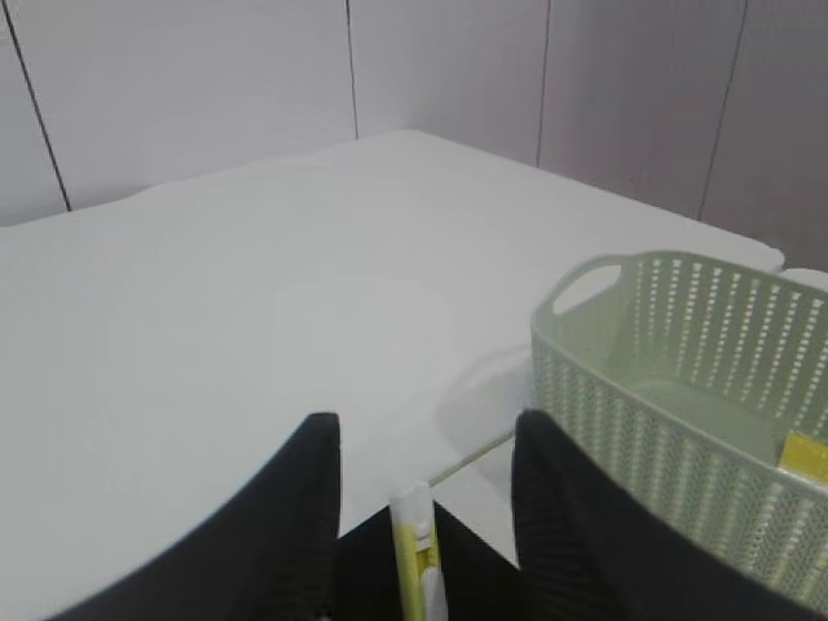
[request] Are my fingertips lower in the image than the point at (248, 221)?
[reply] Yes.
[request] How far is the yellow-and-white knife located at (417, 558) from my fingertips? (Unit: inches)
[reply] The yellow-and-white knife located at (417, 558) lies roughly 4.2 inches from the fingertips.
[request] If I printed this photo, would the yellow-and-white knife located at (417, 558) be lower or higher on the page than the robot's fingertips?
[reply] In the photo, the yellow-and-white knife located at (417, 558) appears lower than the robot's fingertips.
